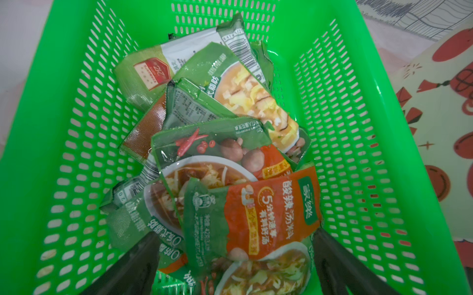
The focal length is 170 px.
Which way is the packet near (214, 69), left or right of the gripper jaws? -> Confirmed: left.
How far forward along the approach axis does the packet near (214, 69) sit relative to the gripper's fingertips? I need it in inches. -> 3.9 inches.
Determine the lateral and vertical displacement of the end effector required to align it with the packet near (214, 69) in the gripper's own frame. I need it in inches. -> You'd move 0.8 inches to the left and 3.1 inches up.
